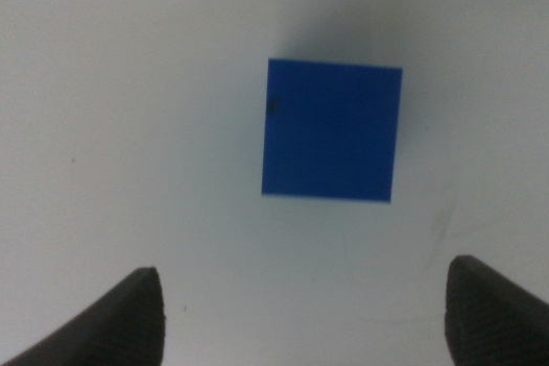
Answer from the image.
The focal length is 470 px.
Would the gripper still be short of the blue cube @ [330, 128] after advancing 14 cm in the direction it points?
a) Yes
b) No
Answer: b) No
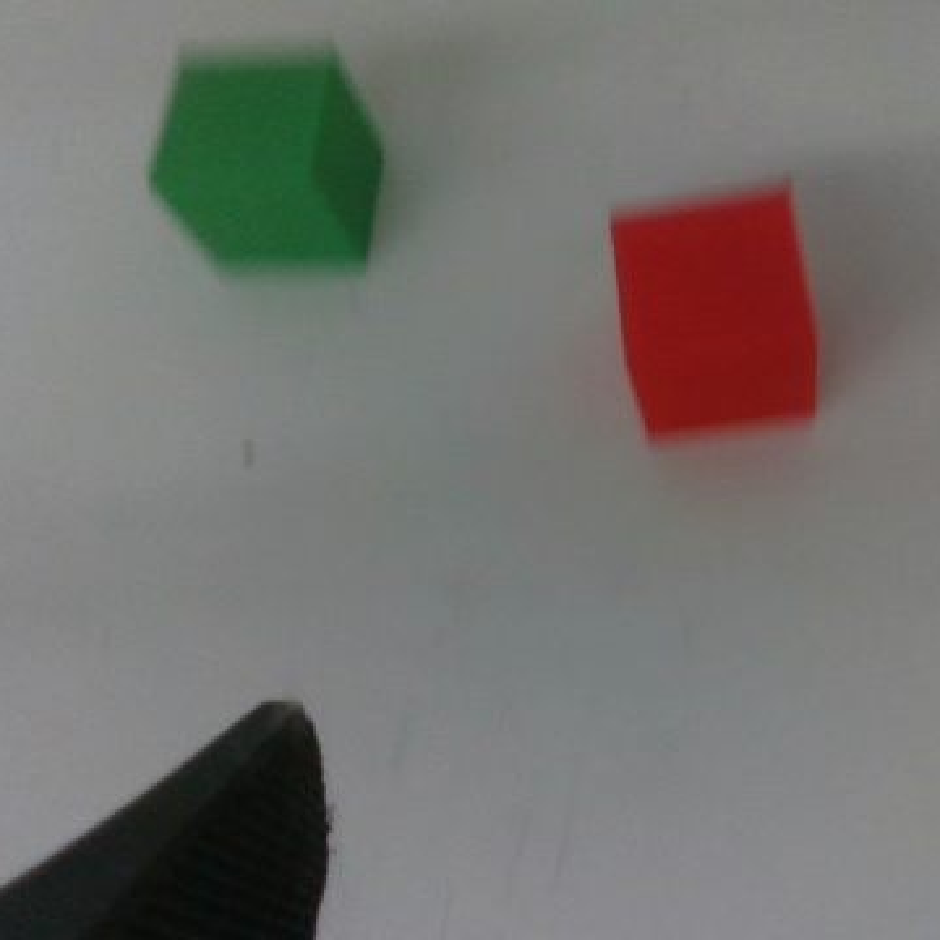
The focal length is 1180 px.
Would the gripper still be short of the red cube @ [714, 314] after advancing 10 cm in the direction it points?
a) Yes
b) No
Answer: a) Yes
